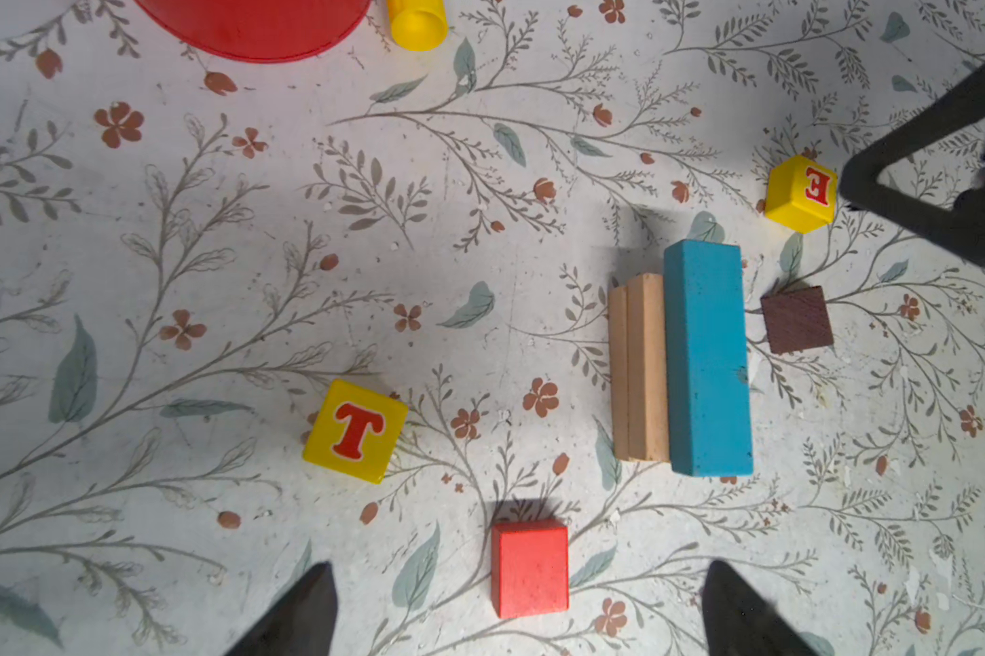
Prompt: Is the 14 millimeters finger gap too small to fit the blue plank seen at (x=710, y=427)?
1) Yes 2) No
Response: 1)

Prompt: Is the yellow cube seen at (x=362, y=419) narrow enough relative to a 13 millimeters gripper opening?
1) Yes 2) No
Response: 2)

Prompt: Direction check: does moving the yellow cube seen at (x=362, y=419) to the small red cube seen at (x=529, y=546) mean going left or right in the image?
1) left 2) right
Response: 2)

